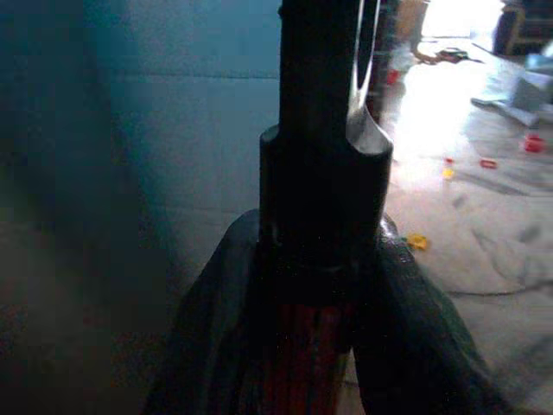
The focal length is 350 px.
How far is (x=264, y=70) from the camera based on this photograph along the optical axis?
0.46m

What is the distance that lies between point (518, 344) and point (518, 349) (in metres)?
0.01

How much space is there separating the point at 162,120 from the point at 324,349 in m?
0.53

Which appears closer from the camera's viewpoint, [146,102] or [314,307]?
[314,307]

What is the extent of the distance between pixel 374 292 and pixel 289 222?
2.2 centimetres

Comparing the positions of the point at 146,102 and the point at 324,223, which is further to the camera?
the point at 146,102

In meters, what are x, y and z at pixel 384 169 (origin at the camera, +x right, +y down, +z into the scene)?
(0.018, -0.006, 0.061)

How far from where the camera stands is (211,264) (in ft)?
0.23

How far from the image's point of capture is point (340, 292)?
0.07 metres

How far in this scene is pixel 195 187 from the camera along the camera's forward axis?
1.987 feet

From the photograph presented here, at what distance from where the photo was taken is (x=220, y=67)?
47.4 cm

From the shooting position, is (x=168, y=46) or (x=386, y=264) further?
(x=168, y=46)

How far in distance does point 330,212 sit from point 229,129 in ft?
1.60

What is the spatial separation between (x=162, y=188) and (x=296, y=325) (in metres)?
0.59

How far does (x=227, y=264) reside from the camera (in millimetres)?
69

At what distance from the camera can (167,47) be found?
0.47m

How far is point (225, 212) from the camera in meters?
0.63

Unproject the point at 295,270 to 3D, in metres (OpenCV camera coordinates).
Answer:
(0.003, 0.012, 0.068)

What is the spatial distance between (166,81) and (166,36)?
0.06m

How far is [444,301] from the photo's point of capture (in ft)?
0.21

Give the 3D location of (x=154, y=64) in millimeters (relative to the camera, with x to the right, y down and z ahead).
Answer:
(-176, -199, 489)
